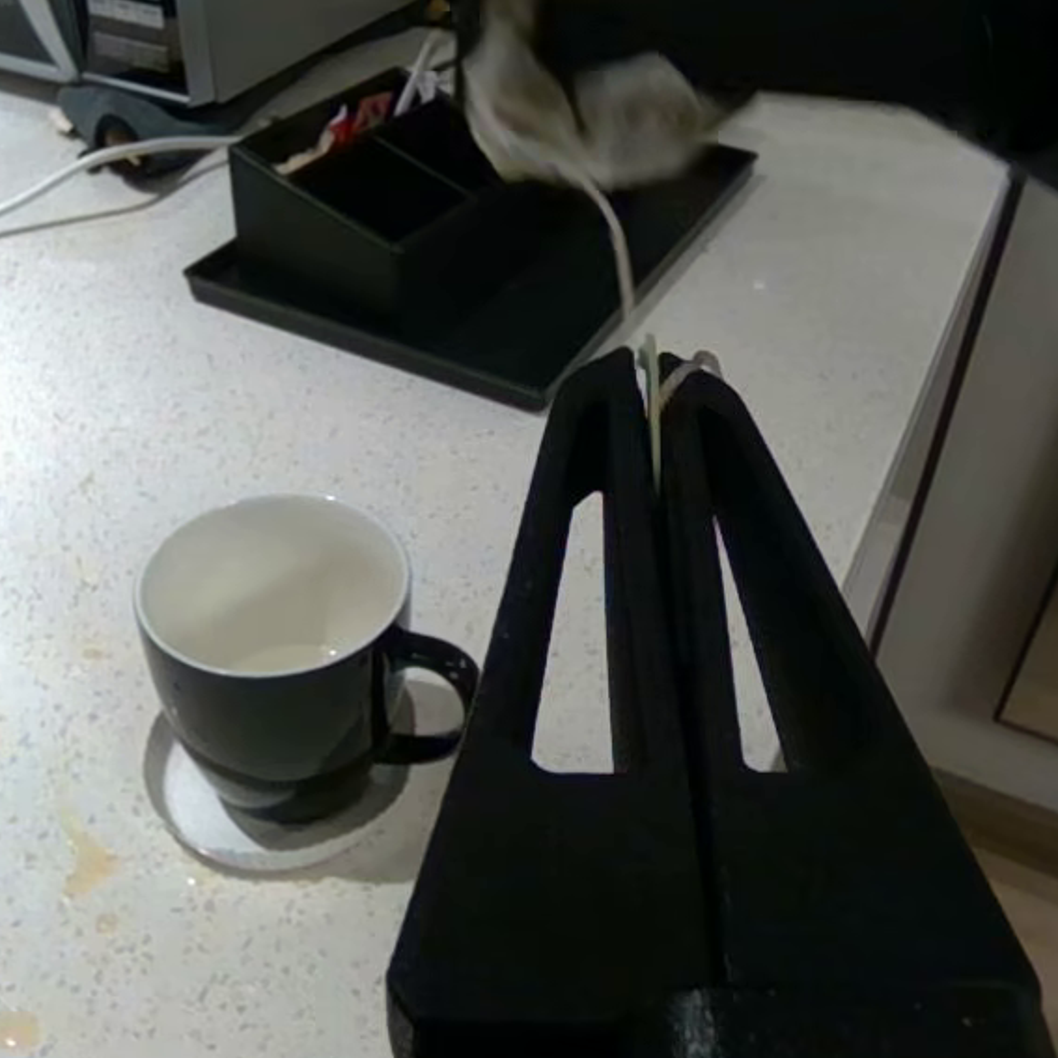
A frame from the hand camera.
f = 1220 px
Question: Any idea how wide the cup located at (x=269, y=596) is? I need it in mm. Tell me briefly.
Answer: The breadth of the cup located at (x=269, y=596) is about 87 mm.

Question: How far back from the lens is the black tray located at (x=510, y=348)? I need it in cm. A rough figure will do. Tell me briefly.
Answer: The camera sees the black tray located at (x=510, y=348) at a depth of 69 cm.

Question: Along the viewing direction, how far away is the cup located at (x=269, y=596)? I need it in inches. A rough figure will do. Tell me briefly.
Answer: From where the picture was taken, the cup located at (x=269, y=596) is about 16 in away.

